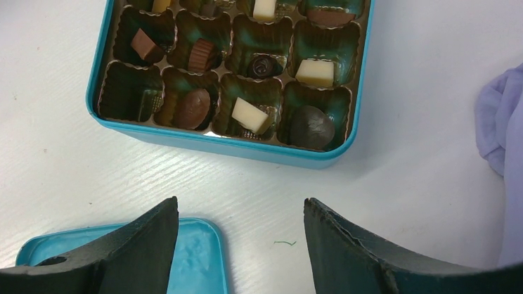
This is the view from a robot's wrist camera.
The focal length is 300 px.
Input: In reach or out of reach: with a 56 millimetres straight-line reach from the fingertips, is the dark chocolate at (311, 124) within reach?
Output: No
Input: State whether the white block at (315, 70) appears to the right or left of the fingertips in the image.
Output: right
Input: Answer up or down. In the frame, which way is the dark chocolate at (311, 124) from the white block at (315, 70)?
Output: down
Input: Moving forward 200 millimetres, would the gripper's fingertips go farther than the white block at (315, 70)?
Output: Yes
